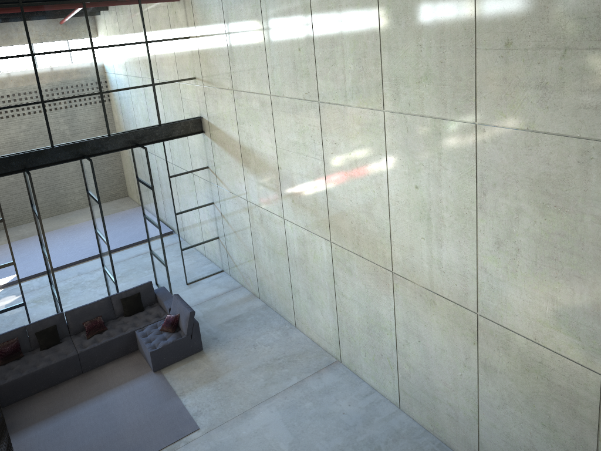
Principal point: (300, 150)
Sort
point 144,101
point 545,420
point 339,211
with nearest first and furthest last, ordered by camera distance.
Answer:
point 545,420 < point 339,211 < point 144,101

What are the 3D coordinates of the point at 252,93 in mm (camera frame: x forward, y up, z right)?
(9373, 1029, -871)

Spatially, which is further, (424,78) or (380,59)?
(380,59)

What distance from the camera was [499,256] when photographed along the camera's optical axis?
557 cm

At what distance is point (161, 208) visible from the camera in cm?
1582

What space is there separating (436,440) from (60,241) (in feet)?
39.7

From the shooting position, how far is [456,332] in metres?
6.38

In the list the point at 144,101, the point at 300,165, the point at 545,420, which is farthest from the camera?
the point at 144,101

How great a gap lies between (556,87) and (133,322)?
8.57 meters

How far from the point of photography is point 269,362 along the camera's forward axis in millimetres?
9083

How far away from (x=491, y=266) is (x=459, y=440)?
2.75 meters

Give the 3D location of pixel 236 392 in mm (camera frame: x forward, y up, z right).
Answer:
(8416, -3958, -1050)

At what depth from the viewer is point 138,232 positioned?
15270mm

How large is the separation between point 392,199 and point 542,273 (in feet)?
6.99

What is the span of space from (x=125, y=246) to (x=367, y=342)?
8.69m

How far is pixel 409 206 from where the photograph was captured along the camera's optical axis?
6.58 metres

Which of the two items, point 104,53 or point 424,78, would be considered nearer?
point 424,78

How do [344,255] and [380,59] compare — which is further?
[344,255]

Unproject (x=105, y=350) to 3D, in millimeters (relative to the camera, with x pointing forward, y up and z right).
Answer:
(9411, -3654, -3555)

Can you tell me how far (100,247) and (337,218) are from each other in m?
6.00

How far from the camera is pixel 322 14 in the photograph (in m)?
7.19

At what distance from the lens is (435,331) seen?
669 cm

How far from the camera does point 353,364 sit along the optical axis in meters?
8.55
